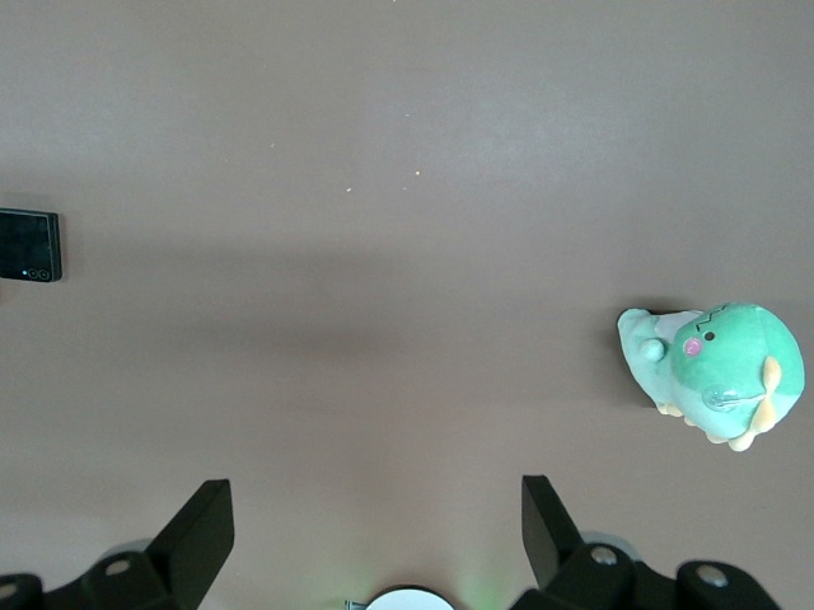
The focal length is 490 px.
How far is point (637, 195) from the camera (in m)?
0.546
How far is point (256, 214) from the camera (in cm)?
57.2
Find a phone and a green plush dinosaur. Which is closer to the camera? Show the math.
Phone: pixel (28, 245), depth ≈ 57.8 cm
Green plush dinosaur: pixel (715, 371), depth ≈ 42.3 cm
Depths: 42.3 < 57.8
Closer: green plush dinosaur
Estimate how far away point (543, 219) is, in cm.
55.8
